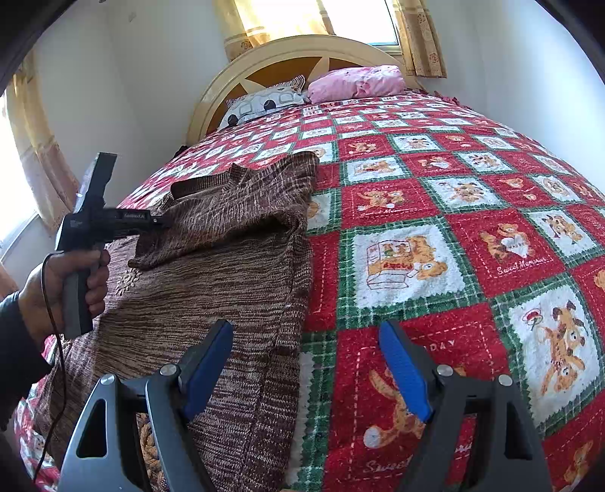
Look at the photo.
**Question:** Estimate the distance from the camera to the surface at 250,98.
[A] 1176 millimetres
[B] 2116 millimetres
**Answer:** [A]

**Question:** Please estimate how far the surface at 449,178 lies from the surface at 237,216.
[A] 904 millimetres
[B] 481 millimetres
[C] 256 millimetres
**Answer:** [C]

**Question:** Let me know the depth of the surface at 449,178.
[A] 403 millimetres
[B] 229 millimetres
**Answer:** [B]

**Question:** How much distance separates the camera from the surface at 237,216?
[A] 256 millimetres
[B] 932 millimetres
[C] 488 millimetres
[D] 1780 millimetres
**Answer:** [A]

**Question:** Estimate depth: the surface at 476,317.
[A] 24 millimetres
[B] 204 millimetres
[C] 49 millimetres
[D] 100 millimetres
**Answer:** [D]

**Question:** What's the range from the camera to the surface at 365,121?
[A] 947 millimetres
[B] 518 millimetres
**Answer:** [B]

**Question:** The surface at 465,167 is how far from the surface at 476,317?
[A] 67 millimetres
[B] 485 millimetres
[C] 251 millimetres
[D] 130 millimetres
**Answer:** [C]

